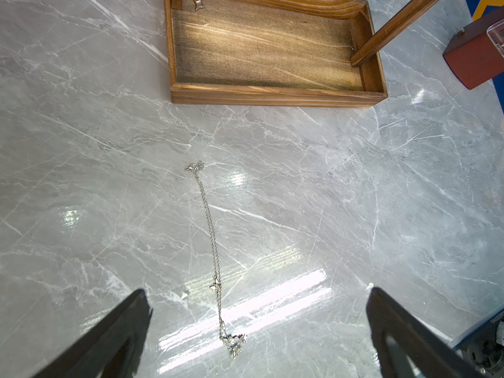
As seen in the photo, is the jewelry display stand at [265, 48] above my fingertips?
yes
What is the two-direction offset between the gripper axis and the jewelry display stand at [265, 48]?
0.9 cm right / 9.1 cm up
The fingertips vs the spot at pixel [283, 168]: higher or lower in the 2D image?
lower
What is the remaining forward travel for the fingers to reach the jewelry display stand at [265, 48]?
29.4 cm
